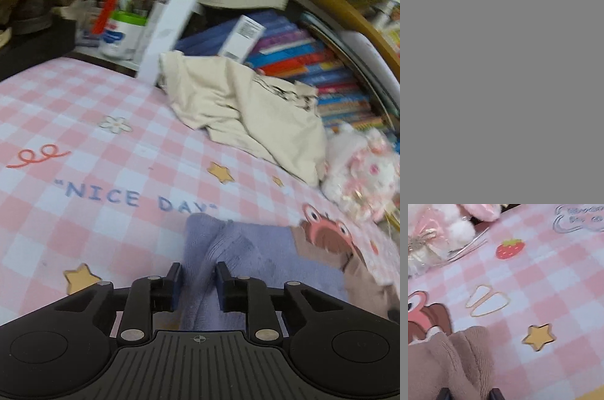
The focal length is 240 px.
Tell me how far it is between the spot at column 559, row 316 and the spot at column 590, row 289. Use cm.
3.9 centimeters
Tell me how far it is between the spot at column 446, row 276 and the spot at column 508, row 322. Use cm.
12.9 centimeters
Tell me how far it is between the spot at column 470, row 319 and the spot at column 571, row 215. Use cm.
18.8 centimeters
Is the spot at column 446, row 276 more distant from the camera than 61 centimeters? Yes or no?
No
Which is nearer to us in this shot, the spot at column 571, row 215 or the spot at column 590, row 289?
The spot at column 590, row 289
Estimate depth: the spot at column 559, row 316. Use cm.
19.4 centimeters
Guess how far the spot at column 538, row 245 is from the lens. Use cm.
27.3 centimeters
Please verify whether the lens is less than 10 centimeters from the spot at column 508, row 322. Yes or no?
No
